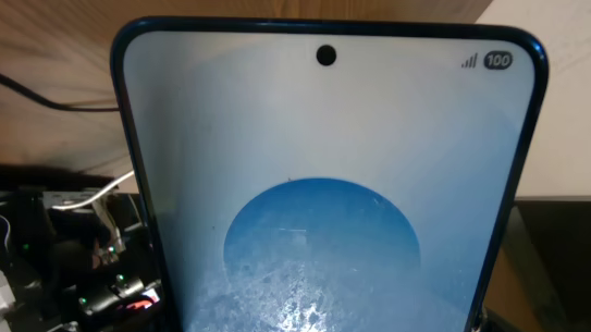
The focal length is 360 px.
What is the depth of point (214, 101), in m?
0.067
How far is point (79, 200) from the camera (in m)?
0.587
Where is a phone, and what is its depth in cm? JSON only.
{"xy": [328, 135], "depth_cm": 6.8}
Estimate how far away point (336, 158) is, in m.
0.070
